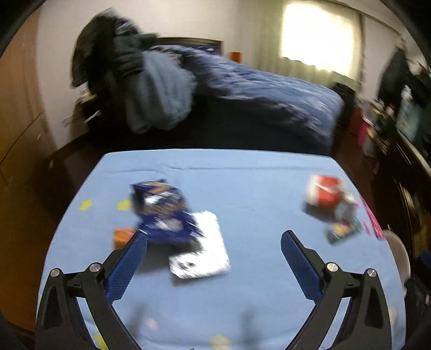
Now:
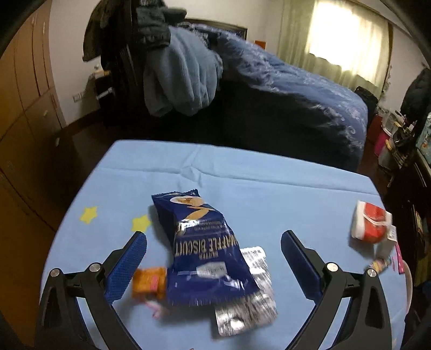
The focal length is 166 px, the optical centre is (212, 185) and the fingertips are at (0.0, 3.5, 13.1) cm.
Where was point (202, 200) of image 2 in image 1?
[167, 183]
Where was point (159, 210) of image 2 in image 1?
[137, 194]
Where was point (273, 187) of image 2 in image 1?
[227, 172]
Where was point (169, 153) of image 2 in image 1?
[145, 158]
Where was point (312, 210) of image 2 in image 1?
[263, 186]
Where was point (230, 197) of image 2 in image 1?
[190, 183]
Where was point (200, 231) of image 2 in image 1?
[162, 201]
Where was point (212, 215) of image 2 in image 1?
[171, 190]
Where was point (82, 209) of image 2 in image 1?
[80, 203]
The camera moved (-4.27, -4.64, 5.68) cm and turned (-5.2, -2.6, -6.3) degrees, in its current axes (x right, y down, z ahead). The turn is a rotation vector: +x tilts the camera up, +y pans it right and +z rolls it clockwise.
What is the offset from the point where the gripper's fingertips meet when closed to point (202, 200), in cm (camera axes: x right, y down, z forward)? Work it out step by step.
In image 1: (167, 183)
Lens distortion: small
Corrected for the turn = (167, 183) rotated by (5.2, 2.6, 6.3) degrees = (176, 164)
Parallax in y = 164 - 200 = -36 px
Pixels from centre = 164 - 185 = -21 px
Depth = (focal length × move down - pixels from centre × move ahead) / parallax = (166 × (-4.64) - (-21) × 5.68) / (-36) = (-770.24 - (-119.28)) / (-36) = -650.96 / (-36) = 18.1 cm
Right of the camera = (x - centre x) × depth / focal length = (202 - 212) × 18.1 / 166 = -1.1 cm
Down from the camera = (y - centre y) × depth / focal length = (200 - 185) × 18.1 / 166 = 1.6 cm
From the fingertips = (right, down, depth) - fingertips = (-1.1, 1.6, 18.1) - (0.0, 3.5, 13.1) = (-1.1, -1.9, 5.0) cm
If I closed now, would that point be between the fingertips? no
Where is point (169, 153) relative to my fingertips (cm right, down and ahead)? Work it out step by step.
In image 1: (145, 158)
Lens distortion: too large to triangulate
Estimated depth ≈ 25.2 cm
Right of the camera ≈ -6.8 cm
Down from the camera ≈ -5.0 cm
From the fingertips = (right, down, depth) - fingertips = (-6.8, -5.0, 25.2) - (0.0, 3.5, 13.1) = (-6.8, -8.5, 12.1) cm
If I closed now, would that point be between the fingertips? no
